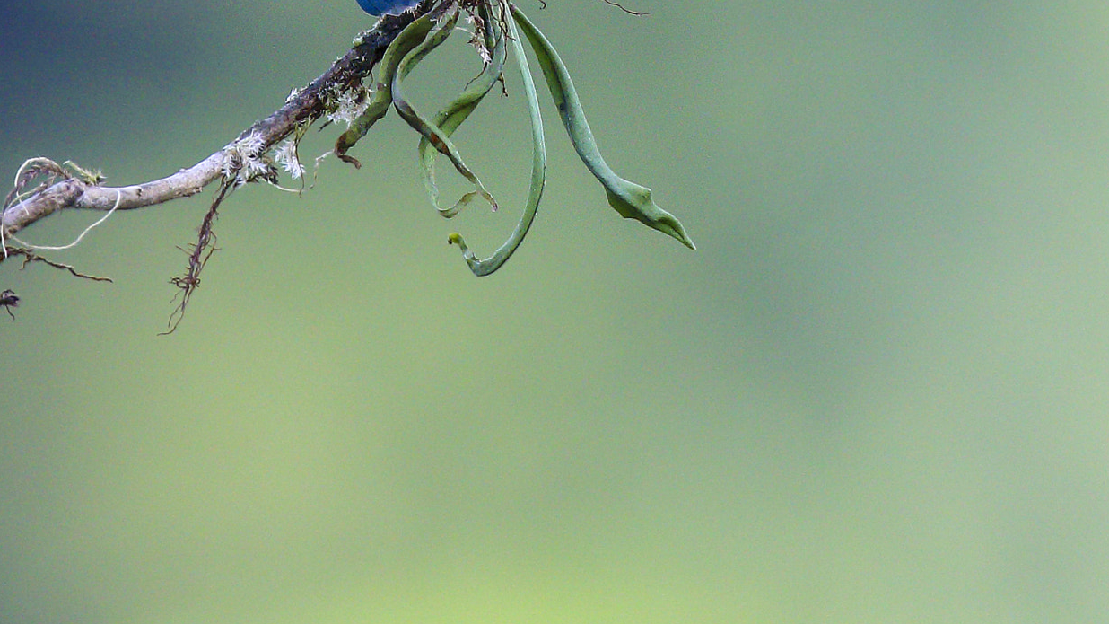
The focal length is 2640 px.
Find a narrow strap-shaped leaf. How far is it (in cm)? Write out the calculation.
Location: (532, 178)
Edges: (493, 274), (507, 5)
Apparent size = √((507 - 493)² + (274 - 5)²) = 269 px
Physical size ≈ 4.3 cm
Depth = focal length · physical size / apparent size = 2640 · 4.3 / 269 = 42.2 cm
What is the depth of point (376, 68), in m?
0.429
